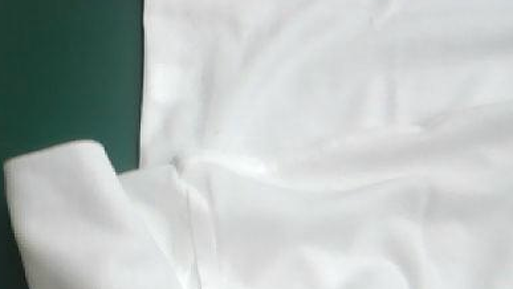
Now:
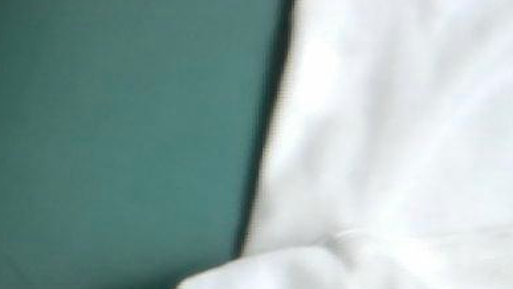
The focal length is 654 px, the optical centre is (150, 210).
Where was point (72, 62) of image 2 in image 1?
[22, 111]
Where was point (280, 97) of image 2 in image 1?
[141, 99]
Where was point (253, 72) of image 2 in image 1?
[126, 90]
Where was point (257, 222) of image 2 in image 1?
[137, 167]
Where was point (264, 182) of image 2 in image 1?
[138, 145]
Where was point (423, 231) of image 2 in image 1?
[254, 153]
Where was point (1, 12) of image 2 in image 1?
out of view
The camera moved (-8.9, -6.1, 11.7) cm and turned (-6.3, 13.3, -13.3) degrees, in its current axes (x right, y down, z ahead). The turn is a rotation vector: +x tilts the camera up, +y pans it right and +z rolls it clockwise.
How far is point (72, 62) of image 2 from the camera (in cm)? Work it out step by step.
Same point in image 1: (22, 111)
Lens distortion: small
Without the rotation = (22, 111) rotated by (6.3, -13.3, 13.3) degrees = (-112, -23)
Parallax in x = -112 - 72 = -184 px
Pixels from centre = -112 - 150 = -262 px
Depth = (focal length × move right - pixels from centre × move ahead) / parallax = (654 × (-8.9) - (-262) × 11.7) / (-184) = (-5820.6 - (-3065.4)) / (-184) = -2755.2 / (-184) = 15.0 cm
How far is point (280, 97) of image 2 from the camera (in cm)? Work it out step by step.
Same point in image 1: (141, 99)
Lens distortion: small
Without the rotation = (141, 99) rotated by (6.3, -13.3, 13.3) degrees = (21, 2)
Parallax in x = 21 - 280 = -259 px
Pixels from centre = 21 - 150 = -129 px
Depth = (focal length × move right - pixels from centre × move ahead) / parallax = (654 × (-8.9) - (-129) × 11.7) / (-259) = (-5820.6 - (-1509.3)) / (-259) = -4311.3 / (-259) = 16.6 cm
